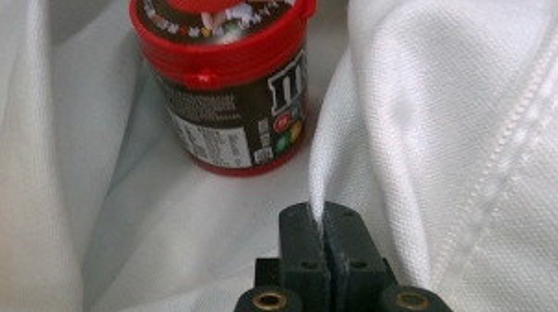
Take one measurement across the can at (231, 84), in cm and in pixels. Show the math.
Real size ≈ 5.8 cm
Edge pixels: (157, 84), (305, 84)
Size in the image = 305 − 157 = 148 px
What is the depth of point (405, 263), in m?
0.090
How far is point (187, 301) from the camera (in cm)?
15.4
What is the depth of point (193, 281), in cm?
16.6
